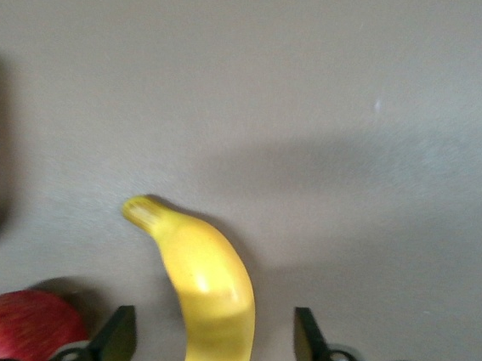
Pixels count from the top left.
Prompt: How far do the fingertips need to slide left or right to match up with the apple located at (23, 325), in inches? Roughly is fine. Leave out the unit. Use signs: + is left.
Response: 3

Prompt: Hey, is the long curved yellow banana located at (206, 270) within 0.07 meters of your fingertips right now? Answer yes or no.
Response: Yes.

